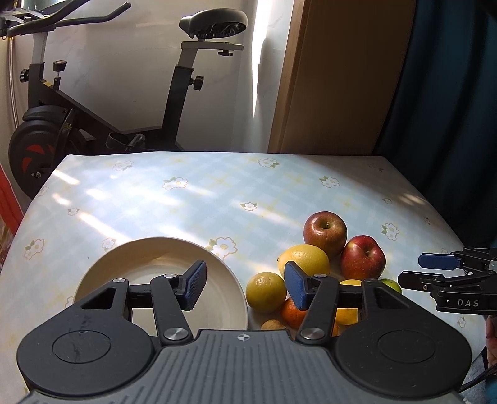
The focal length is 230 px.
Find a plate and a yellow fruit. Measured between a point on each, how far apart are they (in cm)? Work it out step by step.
Plate: pixel (140, 260), depth ≈ 26.8 cm
Yellow fruit: pixel (311, 258), depth ≈ 25.1 cm
Difference in the image plane ≈ 20.7 cm
Depth difference = 26.8 - 25.1 = 1.7 cm
Straight-line distance = √(difference in the image plane² + depth difference²) = √(20.7² + 1.7²) = 20.8 cm
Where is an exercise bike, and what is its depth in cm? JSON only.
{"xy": [57, 128], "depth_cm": 60.4}
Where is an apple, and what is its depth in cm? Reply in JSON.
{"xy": [363, 260], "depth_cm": 25.3}
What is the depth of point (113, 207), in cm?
34.1
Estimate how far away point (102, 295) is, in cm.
7.8
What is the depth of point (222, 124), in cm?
109.9
